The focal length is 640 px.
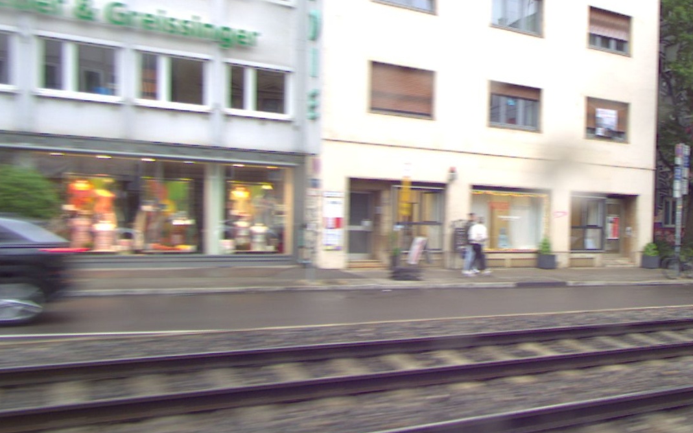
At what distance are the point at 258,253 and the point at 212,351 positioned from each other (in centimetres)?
1222

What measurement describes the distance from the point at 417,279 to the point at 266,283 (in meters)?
4.00

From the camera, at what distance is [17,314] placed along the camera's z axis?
1090 cm

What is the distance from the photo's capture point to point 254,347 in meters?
7.75

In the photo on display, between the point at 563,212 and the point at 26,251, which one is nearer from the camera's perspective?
the point at 26,251

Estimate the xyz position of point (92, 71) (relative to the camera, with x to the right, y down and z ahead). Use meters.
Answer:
(-8.73, -4.85, 24.16)

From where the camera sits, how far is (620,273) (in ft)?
65.5

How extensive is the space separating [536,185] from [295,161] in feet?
27.7

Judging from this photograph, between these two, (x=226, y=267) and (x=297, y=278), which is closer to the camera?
(x=297, y=278)

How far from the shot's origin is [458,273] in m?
18.3

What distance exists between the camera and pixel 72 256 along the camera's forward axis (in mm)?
9931

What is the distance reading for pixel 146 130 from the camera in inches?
739

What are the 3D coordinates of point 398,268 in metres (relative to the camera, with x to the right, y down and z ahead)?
(1.41, 1.35, 17.00)

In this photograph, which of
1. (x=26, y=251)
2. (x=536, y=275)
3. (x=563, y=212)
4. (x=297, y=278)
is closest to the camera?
(x=26, y=251)

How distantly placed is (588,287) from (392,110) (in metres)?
7.96

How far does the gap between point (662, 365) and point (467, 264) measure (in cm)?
1206

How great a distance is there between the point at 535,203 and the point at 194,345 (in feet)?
57.1

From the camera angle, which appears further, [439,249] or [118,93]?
[439,249]

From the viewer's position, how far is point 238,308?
11.6 meters

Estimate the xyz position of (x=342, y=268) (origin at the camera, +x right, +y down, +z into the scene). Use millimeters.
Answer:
(-80, 1457, 18958)

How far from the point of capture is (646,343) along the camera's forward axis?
8269mm

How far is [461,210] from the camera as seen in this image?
20.8 metres

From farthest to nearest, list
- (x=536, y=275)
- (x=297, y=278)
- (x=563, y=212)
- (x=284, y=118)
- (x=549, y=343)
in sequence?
(x=563, y=212) → (x=284, y=118) → (x=536, y=275) → (x=297, y=278) → (x=549, y=343)
